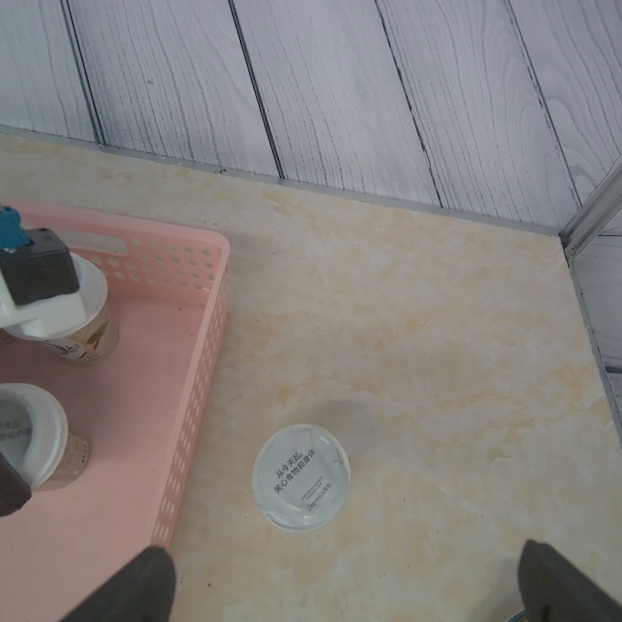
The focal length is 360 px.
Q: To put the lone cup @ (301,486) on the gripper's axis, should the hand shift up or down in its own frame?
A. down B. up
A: A.
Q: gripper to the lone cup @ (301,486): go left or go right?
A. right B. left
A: B.
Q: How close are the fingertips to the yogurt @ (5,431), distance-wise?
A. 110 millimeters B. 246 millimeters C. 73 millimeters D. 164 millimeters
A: B.
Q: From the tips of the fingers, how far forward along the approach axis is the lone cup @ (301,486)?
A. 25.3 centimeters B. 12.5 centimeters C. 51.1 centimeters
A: B.
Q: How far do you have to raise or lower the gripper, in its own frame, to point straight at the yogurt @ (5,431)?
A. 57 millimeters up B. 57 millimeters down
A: B.
